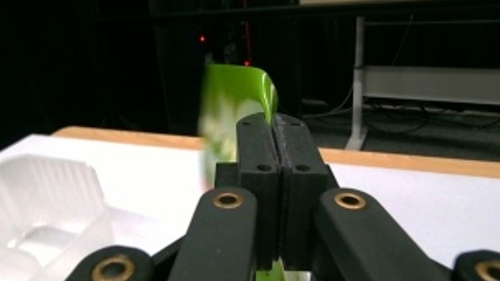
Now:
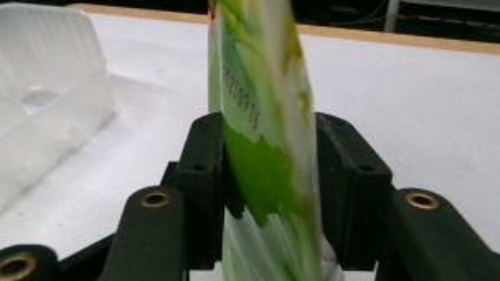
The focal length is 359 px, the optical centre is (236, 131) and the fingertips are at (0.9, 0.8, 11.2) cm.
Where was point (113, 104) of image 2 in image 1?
[112, 238]
